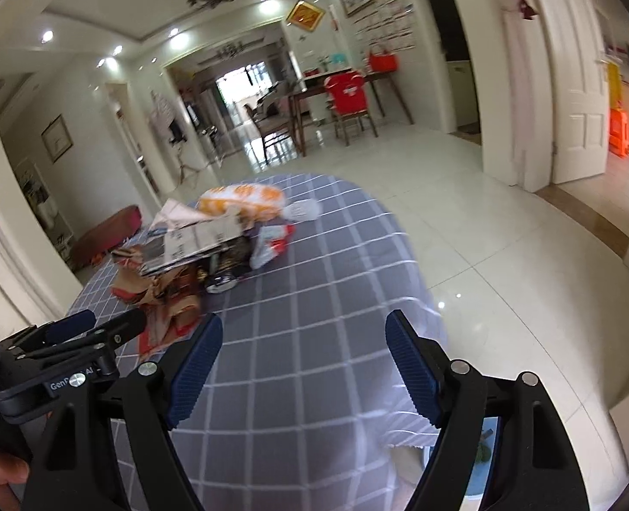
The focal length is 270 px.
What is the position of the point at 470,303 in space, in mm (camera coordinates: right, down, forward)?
(615, 193, 909)

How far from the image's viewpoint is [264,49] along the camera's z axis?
403.7cm

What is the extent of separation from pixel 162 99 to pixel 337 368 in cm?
457.0

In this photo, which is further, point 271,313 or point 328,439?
point 271,313

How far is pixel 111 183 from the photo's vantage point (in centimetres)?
244.4

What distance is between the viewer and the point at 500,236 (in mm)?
1104

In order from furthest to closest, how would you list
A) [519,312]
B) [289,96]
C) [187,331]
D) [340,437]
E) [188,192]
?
[188,192] > [289,96] > [519,312] > [187,331] > [340,437]

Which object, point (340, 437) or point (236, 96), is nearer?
point (340, 437)

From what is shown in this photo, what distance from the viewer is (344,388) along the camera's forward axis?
0.141m

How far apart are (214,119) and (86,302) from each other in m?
5.322

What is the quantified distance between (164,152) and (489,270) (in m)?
4.528

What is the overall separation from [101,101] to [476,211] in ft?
12.650

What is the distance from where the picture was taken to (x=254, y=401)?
14.8cm

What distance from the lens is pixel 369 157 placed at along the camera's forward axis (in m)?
2.300

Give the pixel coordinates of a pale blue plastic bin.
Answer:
[486,454]

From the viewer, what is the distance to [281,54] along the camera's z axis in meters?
4.129

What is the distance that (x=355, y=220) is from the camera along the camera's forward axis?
0.918 ft

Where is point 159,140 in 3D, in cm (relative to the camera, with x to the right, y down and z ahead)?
(-250.6, -185.6, 348.7)
